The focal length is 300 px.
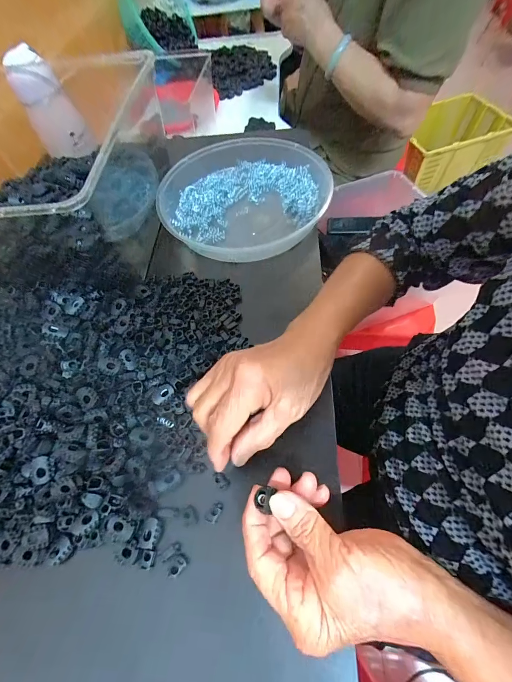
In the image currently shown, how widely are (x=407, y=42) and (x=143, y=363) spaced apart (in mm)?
775

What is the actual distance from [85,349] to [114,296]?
0.268 ft

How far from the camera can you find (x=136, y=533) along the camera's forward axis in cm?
24.1

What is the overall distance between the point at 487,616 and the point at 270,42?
1.44 metres

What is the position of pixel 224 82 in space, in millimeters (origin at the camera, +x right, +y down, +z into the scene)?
(-93, -756, 861)

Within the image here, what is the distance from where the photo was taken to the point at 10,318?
0.31 metres

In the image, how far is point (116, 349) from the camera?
0.30 meters

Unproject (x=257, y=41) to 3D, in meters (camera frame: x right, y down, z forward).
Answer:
(0.006, -1.004, 0.989)

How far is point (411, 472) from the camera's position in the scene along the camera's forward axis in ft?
0.95

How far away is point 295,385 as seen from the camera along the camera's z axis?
20.8 centimetres

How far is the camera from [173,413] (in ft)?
0.94

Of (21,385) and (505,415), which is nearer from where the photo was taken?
(505,415)

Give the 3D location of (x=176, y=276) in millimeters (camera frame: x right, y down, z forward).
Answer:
(-99, -80, 369)

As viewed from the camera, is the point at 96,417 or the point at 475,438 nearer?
the point at 475,438

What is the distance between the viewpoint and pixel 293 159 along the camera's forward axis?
0.44 meters

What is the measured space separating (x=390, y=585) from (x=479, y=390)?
156 mm

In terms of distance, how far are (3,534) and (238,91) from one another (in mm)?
1041

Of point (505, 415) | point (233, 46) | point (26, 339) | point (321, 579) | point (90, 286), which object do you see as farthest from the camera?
point (233, 46)

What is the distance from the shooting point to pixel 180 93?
821mm

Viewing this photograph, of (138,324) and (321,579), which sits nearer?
(321,579)

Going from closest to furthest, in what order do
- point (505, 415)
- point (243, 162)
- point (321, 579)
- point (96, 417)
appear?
point (321, 579)
point (505, 415)
point (96, 417)
point (243, 162)

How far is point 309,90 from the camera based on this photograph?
804mm

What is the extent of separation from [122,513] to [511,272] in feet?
1.17
